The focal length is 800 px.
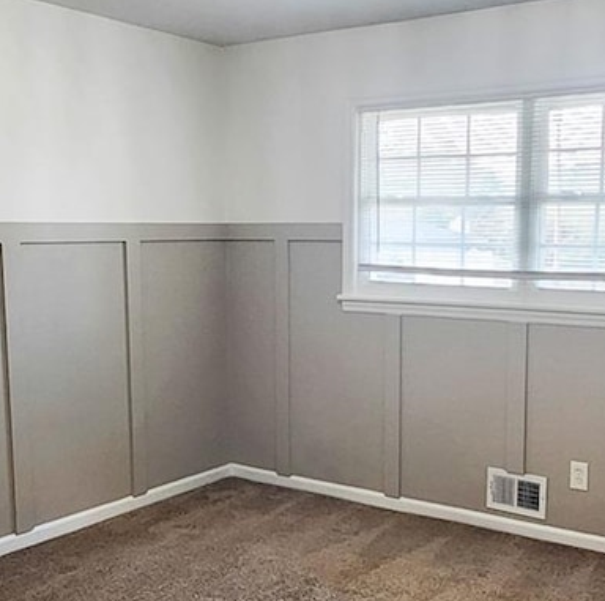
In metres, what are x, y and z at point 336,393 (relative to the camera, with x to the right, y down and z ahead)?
(0.18, 0.48, 4.16)

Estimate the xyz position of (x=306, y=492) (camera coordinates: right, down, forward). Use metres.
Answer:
(0.02, 1.02, 4.27)

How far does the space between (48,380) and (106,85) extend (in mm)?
1383

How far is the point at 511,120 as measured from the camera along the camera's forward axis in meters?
3.54

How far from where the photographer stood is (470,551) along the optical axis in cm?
346

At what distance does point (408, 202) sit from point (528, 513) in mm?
1549

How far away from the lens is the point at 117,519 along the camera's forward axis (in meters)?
3.92

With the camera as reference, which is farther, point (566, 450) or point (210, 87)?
point (210, 87)

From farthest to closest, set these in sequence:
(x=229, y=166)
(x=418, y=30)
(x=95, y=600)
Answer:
(x=229, y=166) > (x=418, y=30) > (x=95, y=600)

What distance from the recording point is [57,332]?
3.67 m

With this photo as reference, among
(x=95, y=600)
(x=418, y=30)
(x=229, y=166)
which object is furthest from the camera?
(x=229, y=166)

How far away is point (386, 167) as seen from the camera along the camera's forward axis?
12.9 ft

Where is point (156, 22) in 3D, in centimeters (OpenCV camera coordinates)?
(-69, -132, 386)

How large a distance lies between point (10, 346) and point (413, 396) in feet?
6.03

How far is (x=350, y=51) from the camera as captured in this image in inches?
156

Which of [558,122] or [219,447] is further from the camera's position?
[219,447]

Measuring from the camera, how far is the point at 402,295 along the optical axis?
3.90 m

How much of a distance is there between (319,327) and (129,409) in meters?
1.03

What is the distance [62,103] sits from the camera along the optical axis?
3.63 metres

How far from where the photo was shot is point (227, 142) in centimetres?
442

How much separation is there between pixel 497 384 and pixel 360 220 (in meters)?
1.06

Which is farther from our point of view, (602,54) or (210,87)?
(210,87)

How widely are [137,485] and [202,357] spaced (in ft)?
2.45
